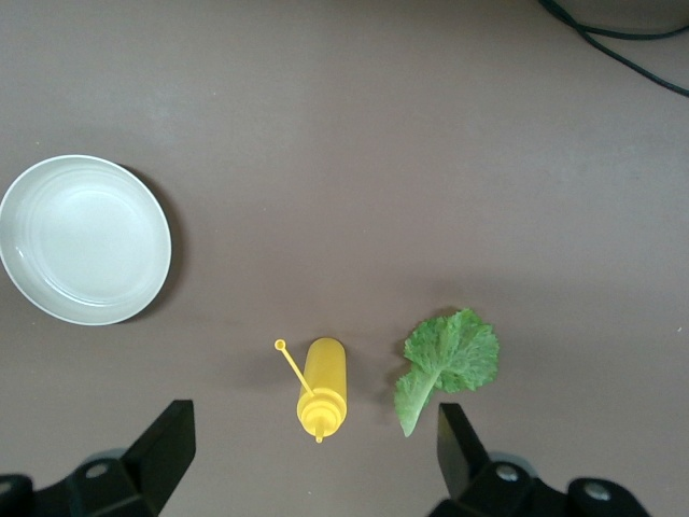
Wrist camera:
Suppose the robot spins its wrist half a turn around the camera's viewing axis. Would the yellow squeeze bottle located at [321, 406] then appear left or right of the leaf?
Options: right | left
right

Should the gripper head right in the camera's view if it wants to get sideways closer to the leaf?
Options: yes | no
yes

